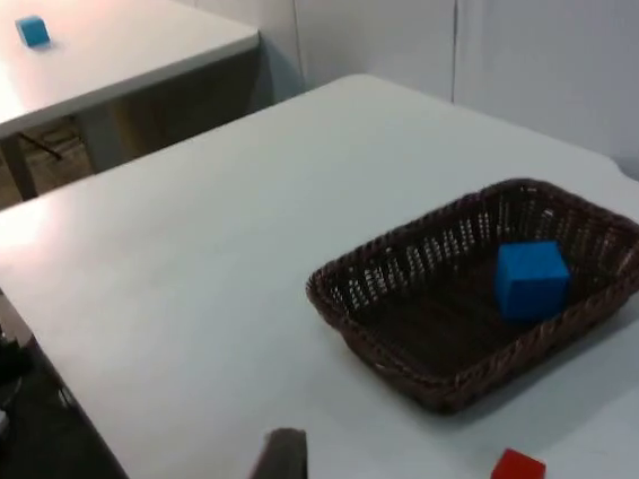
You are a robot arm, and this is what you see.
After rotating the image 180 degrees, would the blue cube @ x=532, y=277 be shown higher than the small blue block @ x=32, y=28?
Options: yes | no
yes
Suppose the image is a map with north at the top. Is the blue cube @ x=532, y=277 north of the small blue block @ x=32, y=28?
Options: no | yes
no
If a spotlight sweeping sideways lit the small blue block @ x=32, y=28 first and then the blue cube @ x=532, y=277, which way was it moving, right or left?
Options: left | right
right
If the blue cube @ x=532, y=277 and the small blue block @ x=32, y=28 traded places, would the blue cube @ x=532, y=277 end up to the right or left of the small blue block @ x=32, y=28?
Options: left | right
left
